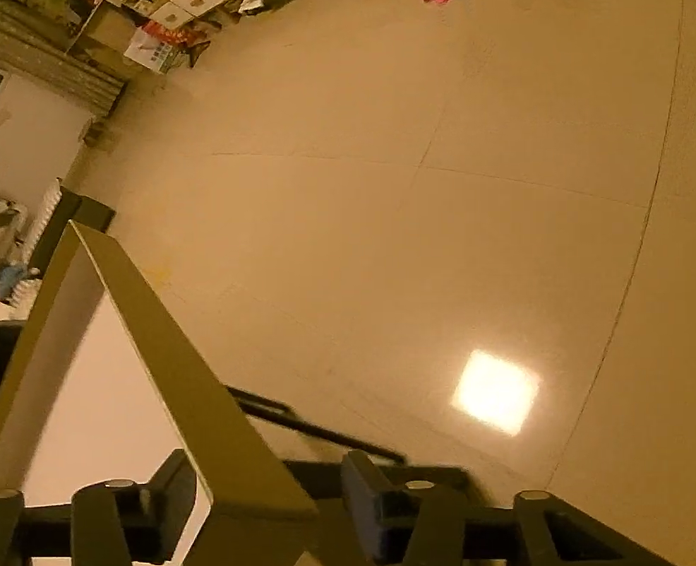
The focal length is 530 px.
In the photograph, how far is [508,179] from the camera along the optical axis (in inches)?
41.47

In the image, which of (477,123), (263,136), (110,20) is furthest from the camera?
(110,20)

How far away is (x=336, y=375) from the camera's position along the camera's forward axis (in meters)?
1.194

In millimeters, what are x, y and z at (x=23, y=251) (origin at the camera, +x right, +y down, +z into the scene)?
(-2137, -257, 3039)

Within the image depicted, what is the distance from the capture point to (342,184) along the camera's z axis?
1.460m

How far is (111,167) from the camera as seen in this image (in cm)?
338.7

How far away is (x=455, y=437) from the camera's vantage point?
0.916 m

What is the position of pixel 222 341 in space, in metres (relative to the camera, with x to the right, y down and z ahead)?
(-0.383, 0.178, 1.579)

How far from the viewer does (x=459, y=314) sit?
102.0 cm

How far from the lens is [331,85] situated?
1.719m

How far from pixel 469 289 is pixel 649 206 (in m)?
0.394

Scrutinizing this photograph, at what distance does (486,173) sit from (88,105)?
13.893 ft

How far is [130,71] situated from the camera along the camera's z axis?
403.3cm

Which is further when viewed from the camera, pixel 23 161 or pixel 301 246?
pixel 23 161

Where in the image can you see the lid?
[177,372]

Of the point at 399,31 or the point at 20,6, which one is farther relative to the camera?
the point at 20,6

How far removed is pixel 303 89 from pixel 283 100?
0.116 meters

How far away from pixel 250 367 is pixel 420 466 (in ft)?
2.192
